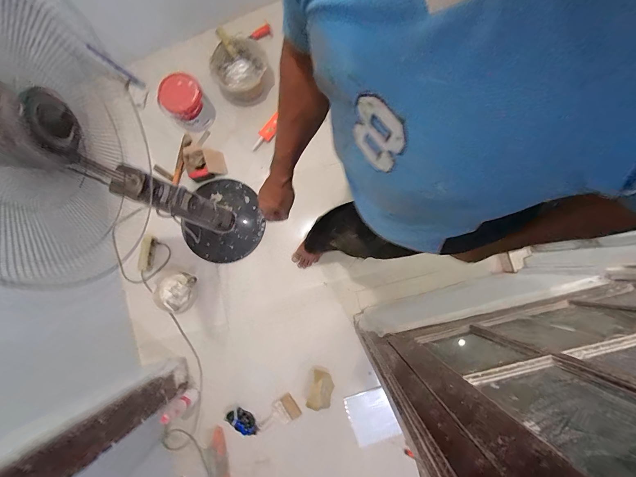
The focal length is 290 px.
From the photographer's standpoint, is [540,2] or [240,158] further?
[240,158]

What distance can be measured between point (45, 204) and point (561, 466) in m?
0.753

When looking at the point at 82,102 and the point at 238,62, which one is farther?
the point at 238,62

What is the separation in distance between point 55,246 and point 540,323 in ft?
3.213

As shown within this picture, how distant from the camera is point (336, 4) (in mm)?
211

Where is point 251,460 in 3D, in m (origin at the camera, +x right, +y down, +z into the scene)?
(-0.286, 0.949, 1.255)

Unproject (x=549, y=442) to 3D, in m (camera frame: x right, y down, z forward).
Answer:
(0.245, 0.216, 0.311)

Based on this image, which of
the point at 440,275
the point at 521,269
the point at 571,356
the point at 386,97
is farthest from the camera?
the point at 440,275

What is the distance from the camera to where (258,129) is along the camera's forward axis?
1396mm

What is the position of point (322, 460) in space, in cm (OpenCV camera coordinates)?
(2.0, 94.9, 125.4)

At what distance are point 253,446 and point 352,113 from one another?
144.9 cm

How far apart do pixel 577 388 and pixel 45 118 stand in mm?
831

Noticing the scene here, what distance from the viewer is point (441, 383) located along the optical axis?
47.6 centimetres

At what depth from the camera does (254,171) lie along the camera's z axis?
1.381 meters

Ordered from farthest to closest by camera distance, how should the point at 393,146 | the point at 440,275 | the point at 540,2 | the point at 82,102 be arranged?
the point at 440,275
the point at 82,102
the point at 393,146
the point at 540,2

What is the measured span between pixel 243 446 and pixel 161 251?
0.923m

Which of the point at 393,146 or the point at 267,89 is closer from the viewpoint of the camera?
the point at 393,146

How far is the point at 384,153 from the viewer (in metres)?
0.288

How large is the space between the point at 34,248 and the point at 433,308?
133.3 cm

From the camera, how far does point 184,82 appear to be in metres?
1.253

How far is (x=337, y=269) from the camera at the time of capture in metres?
1.361

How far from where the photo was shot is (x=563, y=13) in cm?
13.0

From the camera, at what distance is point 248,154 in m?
1.384
